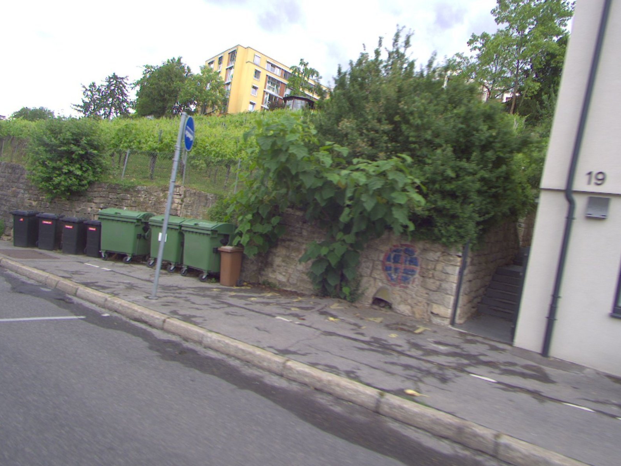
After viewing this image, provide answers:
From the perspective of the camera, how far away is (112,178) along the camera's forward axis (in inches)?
550

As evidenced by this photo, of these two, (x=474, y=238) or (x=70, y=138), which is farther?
(x=70, y=138)

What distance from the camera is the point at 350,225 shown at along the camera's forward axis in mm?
7553

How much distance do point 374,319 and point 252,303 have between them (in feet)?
8.04

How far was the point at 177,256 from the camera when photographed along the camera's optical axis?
402 inches

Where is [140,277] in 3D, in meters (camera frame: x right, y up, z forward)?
(-4.13, -1.04, 9.45)

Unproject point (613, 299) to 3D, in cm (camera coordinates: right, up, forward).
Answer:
(466, -98, 573)

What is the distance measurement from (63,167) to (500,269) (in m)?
13.3

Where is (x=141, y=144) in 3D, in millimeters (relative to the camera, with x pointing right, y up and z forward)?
(-6146, 3091, 14251)

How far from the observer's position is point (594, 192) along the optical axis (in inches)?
232

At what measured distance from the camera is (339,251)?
747cm

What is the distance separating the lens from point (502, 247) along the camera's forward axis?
10681 millimetres

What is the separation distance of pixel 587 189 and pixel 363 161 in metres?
3.71

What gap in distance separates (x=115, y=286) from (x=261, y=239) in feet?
10.9

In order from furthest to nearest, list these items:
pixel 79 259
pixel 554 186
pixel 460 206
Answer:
pixel 79 259
pixel 460 206
pixel 554 186

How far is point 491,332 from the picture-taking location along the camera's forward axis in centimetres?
730

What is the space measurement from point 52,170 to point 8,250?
268 cm

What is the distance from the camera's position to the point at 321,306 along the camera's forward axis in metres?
7.89

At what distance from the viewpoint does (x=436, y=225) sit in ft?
24.3

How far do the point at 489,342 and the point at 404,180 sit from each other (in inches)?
126

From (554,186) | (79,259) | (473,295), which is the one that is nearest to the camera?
(554,186)

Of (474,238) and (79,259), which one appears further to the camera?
(79,259)

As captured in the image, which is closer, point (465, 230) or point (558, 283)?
point (558, 283)
